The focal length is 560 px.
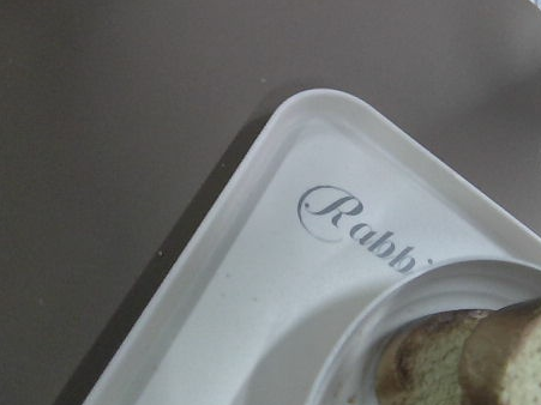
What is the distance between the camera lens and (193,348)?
0.194m

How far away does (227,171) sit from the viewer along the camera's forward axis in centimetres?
22.4

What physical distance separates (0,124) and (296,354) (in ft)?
0.439

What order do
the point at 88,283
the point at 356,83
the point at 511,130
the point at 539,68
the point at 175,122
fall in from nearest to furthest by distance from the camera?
1. the point at 88,283
2. the point at 175,122
3. the point at 356,83
4. the point at 511,130
5. the point at 539,68

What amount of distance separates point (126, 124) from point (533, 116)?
8.79 inches

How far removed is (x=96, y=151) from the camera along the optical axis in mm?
206

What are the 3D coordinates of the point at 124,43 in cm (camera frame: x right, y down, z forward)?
(-5.8, -6.4, 22.5)

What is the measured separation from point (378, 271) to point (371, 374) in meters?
0.047

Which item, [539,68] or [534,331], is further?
[539,68]

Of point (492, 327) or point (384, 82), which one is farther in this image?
point (384, 82)

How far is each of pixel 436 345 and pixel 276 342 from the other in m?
0.060

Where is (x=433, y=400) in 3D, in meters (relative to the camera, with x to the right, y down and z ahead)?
(0.052, 0.064, 0.178)

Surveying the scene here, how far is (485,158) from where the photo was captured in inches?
11.15

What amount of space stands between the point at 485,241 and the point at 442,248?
0.085 feet

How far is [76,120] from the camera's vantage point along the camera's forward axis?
20.7 centimetres

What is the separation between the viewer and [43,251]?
0.618 ft

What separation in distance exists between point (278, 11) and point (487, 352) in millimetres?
177

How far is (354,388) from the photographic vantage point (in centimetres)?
19.8

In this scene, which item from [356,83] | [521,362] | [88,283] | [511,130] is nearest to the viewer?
[521,362]

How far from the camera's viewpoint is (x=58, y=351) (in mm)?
180

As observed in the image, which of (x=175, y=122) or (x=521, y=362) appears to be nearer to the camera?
(x=521, y=362)

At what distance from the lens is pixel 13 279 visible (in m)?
0.182

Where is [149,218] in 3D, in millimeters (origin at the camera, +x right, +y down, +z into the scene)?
(-44, 6, 206)
